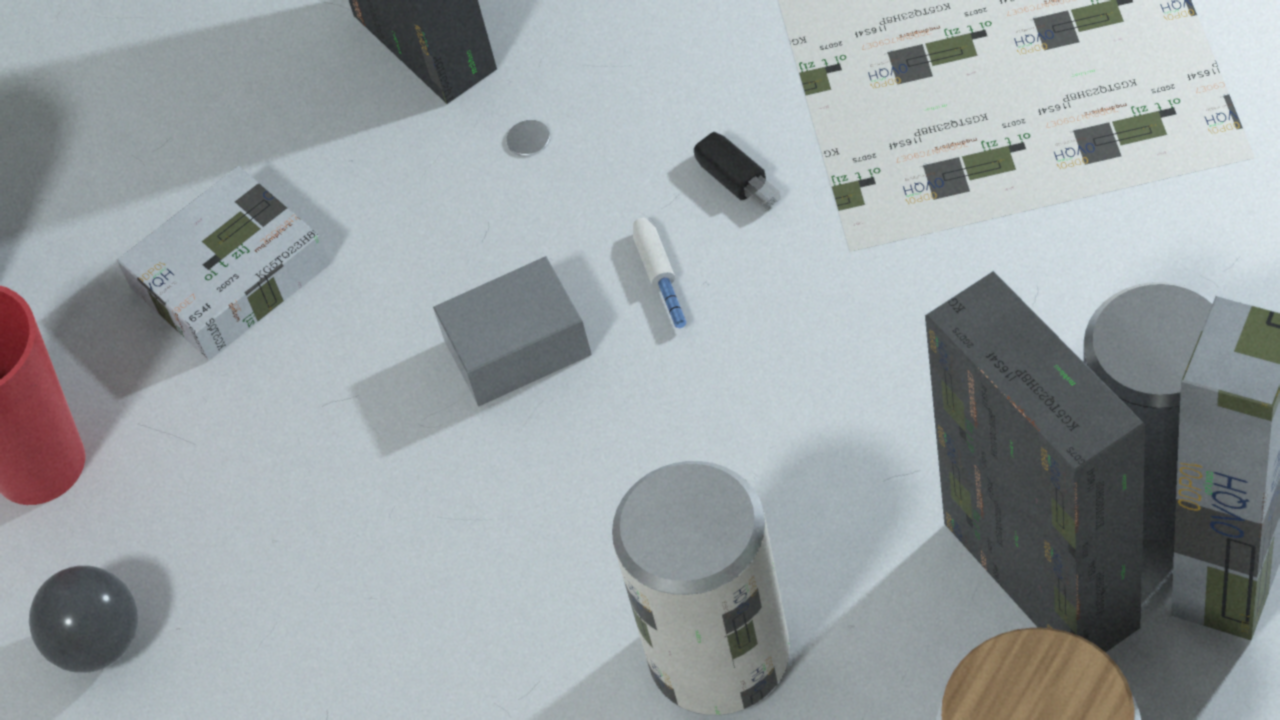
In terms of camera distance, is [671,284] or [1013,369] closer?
[1013,369]

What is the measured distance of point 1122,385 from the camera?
1.188 meters

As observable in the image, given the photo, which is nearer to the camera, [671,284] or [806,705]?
[806,705]

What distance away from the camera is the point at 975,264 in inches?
54.45

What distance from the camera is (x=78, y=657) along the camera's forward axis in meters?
1.289

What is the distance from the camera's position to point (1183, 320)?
1.202 m

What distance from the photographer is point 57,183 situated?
1.497 m

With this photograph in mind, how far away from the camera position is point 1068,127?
1423mm

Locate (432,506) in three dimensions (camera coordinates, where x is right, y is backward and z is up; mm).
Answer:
(-101, -1347, -71)

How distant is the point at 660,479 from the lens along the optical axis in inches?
46.98

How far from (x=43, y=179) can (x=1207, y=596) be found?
2.193 ft

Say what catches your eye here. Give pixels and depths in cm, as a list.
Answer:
- box (224, 262): 141.6 cm
- plug (657, 267): 139.4 cm

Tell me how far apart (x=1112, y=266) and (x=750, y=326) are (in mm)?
182

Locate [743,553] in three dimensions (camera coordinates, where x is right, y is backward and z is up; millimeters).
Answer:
(44, -1168, -82)

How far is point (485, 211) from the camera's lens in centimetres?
144.5

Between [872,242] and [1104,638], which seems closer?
[1104,638]

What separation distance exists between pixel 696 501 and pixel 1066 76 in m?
0.386

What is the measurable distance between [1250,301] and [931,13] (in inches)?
9.78
